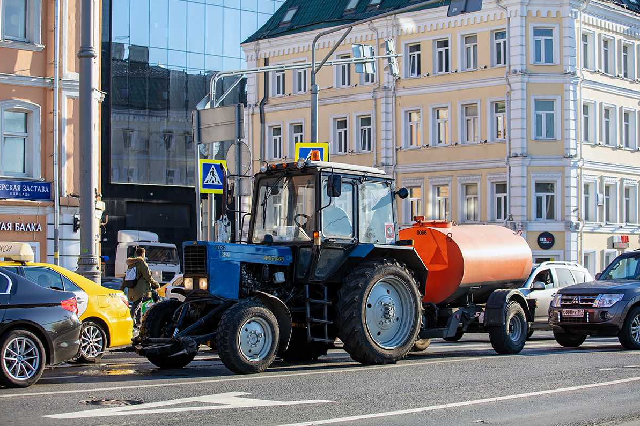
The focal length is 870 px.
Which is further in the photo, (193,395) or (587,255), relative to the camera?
(587,255)

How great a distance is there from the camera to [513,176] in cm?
3844

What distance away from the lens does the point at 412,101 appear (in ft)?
137

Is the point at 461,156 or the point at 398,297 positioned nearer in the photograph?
the point at 398,297

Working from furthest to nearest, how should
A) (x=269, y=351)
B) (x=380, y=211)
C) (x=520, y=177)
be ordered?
(x=520, y=177) → (x=380, y=211) → (x=269, y=351)

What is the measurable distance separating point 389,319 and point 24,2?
1639cm

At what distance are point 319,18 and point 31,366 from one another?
37.8 m

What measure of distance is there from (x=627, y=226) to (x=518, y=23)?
36.4 feet

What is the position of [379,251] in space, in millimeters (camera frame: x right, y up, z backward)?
(910, -582, -13243)

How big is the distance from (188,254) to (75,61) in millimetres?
14472

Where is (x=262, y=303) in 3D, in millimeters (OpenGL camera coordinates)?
(-773, -1220, -11664)

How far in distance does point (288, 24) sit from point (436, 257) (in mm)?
34644

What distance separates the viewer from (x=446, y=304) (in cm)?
1452

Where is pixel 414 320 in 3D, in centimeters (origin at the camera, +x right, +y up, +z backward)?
(144, -163, -1319)

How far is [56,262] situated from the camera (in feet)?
79.0

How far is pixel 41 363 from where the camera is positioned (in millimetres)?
10351

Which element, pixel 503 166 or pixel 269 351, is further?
pixel 503 166

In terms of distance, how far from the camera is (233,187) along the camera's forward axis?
38.0 feet

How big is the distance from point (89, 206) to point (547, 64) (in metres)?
27.6

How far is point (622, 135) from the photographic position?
41691 mm

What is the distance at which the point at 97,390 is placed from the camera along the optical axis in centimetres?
979

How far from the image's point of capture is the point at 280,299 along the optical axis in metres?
12.1

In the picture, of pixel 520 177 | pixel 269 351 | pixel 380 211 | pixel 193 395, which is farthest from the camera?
pixel 520 177
